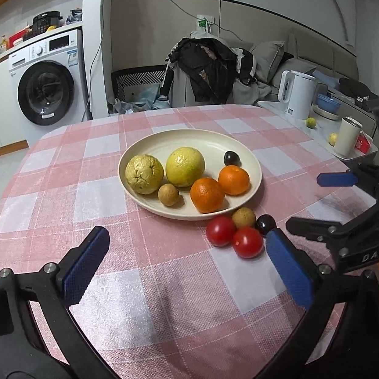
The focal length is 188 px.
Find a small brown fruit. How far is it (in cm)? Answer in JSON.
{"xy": [168, 194], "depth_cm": 20.8}
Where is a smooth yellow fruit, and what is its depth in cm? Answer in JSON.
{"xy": [185, 166], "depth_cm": 21.8}
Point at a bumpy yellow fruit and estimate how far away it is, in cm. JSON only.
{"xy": [144, 173], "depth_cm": 20.8}
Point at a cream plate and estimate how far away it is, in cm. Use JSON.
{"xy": [192, 135], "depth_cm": 33.1}
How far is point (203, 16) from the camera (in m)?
1.302
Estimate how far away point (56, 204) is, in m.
0.214
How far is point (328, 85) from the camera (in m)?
1.423
